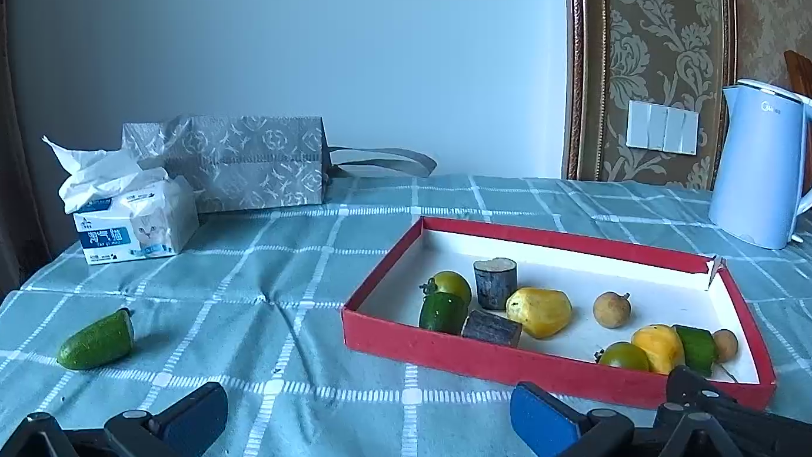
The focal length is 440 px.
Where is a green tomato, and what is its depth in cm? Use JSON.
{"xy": [448, 282], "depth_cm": 32.9}
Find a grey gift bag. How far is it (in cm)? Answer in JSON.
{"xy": [239, 163], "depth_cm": 55.7}
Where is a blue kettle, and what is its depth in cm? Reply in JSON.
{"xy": [739, 213], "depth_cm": 46.5}
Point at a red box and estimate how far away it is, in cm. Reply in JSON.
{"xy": [667, 280], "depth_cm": 36.2}
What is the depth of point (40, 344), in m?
0.322
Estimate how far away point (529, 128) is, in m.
0.760
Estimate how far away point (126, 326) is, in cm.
30.5
